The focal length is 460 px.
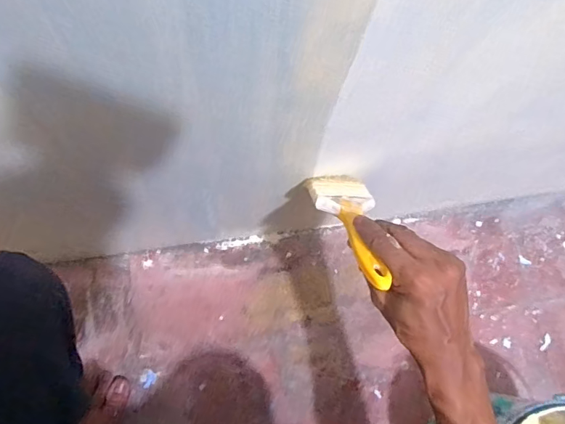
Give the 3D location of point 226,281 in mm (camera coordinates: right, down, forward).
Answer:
(-82, 102, 676)

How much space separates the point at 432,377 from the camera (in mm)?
372

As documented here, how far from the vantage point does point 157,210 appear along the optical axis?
21.04 inches

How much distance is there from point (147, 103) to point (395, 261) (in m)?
0.220

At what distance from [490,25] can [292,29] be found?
0.125 m

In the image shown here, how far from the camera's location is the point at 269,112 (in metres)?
0.356

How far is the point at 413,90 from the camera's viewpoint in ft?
1.156

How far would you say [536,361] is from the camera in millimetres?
680

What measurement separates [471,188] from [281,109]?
0.453 meters

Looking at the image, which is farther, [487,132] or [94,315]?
[94,315]

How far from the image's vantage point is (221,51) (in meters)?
0.275

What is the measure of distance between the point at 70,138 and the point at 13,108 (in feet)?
0.209

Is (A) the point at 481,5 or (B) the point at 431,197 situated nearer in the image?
(A) the point at 481,5

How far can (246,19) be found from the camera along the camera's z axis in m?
0.253

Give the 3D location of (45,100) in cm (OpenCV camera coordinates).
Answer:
(-15.5, -7.3, 29.9)

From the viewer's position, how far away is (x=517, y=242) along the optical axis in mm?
736

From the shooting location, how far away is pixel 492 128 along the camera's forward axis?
45.8 cm

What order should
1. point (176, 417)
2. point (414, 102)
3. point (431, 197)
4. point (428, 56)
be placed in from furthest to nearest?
point (431, 197), point (176, 417), point (414, 102), point (428, 56)

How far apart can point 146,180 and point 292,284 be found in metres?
0.311

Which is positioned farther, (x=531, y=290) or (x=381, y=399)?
(x=531, y=290)

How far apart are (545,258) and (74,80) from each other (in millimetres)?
728

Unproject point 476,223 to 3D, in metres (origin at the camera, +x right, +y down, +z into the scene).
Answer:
(0.313, 0.019, 0.742)

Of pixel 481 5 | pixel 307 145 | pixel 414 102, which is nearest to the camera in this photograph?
pixel 481 5
